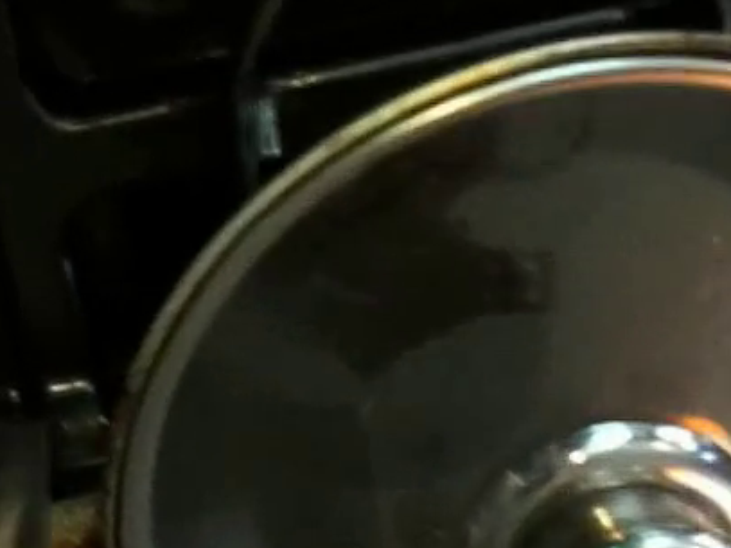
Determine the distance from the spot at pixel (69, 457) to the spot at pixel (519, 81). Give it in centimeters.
approximately 14 cm

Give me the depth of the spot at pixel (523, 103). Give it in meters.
approximately 0.25 m

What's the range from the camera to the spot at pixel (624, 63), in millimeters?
approximately 243 mm

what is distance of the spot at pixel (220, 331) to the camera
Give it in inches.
approximately 10 in

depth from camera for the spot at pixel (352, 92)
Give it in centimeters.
approximately 31 cm

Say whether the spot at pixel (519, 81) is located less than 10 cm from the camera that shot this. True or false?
false

